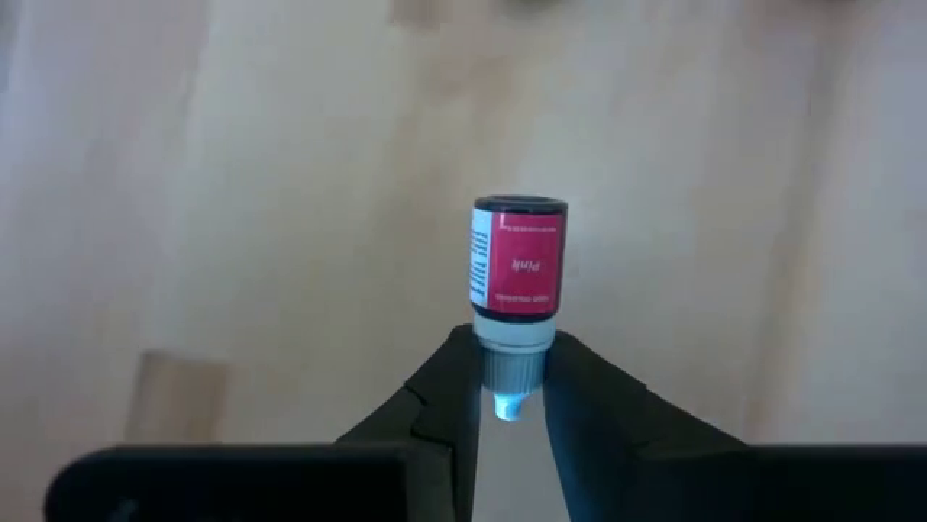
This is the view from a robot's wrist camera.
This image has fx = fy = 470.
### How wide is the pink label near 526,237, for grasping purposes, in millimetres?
13 mm.

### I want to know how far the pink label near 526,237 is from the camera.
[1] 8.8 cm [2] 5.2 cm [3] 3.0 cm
1

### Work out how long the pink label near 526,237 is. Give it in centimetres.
1.9 cm.

